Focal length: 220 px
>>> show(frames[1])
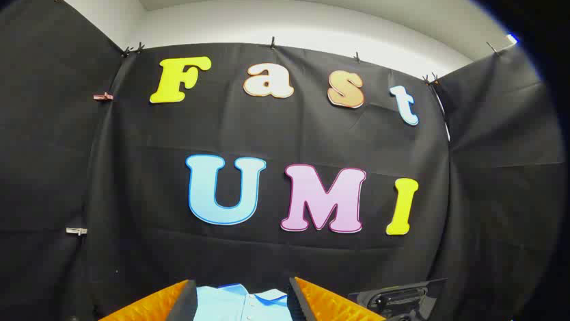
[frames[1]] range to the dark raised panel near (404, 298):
0.411 meters.
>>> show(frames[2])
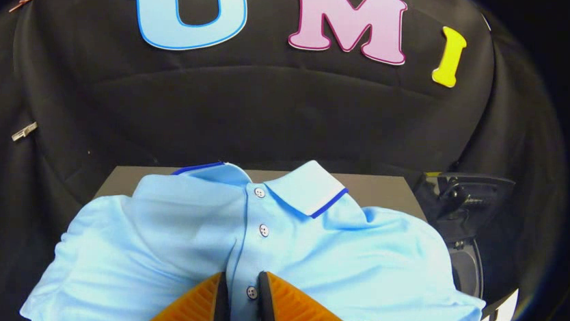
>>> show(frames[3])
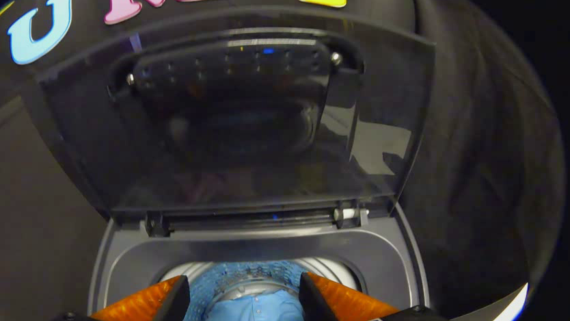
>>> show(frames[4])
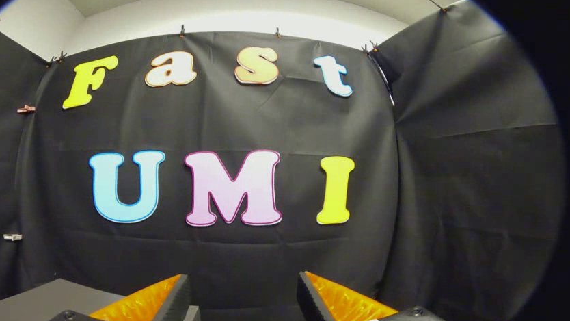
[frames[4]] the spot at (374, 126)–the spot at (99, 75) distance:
1.299 meters.
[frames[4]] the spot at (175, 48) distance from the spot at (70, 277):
1.332 meters.
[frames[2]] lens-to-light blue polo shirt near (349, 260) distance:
0.152 meters.
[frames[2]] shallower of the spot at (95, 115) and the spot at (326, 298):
The spot at (326, 298).
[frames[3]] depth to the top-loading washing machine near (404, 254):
0.199 meters.
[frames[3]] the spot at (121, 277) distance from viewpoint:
0.169 meters.
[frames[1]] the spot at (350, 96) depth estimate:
1.045 meters.
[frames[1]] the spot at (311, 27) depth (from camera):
1.144 meters.
